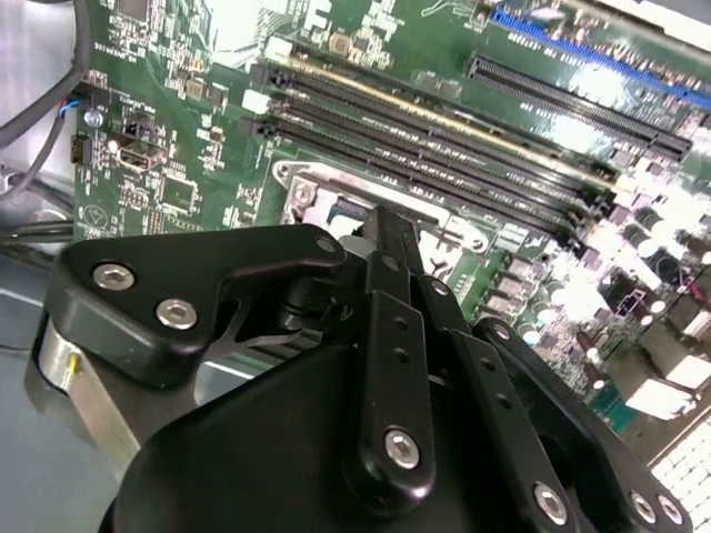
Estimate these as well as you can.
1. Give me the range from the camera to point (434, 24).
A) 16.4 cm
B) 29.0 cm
A
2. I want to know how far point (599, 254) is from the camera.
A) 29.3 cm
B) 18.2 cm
B
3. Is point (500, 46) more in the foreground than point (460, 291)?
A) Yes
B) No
A
